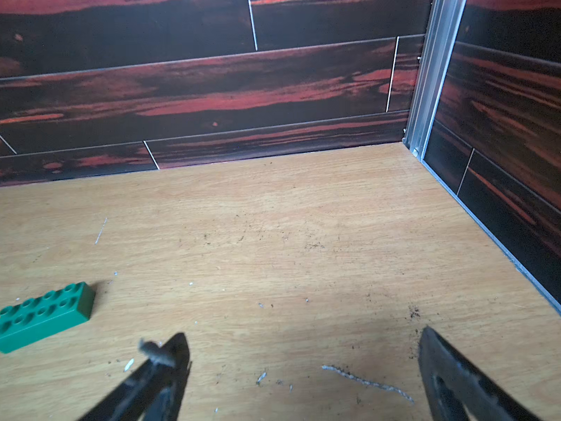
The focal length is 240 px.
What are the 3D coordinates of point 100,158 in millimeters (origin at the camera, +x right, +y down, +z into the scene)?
(-344, -94, 481)

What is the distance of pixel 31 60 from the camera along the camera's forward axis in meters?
0.383

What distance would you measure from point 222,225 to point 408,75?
38.9 cm

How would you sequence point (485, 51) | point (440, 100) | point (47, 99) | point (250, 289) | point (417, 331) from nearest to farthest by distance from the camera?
point (417, 331) < point (250, 289) < point (485, 51) < point (440, 100) < point (47, 99)

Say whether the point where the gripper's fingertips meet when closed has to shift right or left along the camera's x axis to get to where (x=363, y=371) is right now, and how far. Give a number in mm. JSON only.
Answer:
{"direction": "right", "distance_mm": 54}

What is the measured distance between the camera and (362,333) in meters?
0.192

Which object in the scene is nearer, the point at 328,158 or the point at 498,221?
the point at 498,221

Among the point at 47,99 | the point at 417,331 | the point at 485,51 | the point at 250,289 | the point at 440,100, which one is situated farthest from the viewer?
the point at 47,99

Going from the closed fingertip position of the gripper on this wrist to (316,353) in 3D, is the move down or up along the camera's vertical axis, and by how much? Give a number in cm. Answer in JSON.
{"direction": "down", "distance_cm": 5.6}

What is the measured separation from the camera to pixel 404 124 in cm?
44.3

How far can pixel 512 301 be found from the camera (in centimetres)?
19.4

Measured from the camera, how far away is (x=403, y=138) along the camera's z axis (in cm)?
45.7

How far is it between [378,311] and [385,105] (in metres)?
0.360

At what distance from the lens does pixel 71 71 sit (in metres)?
0.391

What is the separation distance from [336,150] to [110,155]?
0.437m

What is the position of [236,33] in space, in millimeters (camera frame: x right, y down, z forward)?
(-64, -248, 357)

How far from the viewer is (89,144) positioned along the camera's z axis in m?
0.463

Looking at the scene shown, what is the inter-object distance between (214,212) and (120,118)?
0.258m

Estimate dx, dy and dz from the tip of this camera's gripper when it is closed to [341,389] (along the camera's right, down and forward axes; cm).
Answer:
(3.6, 6.9, 7.1)

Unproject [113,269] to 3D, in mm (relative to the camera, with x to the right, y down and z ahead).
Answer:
(-188, 62, 283)

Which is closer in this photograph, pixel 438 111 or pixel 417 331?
pixel 417 331

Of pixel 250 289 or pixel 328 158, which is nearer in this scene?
pixel 250 289

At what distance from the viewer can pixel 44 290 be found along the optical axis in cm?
27.1

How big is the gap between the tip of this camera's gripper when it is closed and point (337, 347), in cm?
11.2

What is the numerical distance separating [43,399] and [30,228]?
0.274m

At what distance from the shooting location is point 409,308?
0.663ft

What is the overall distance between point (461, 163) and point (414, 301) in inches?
10.27
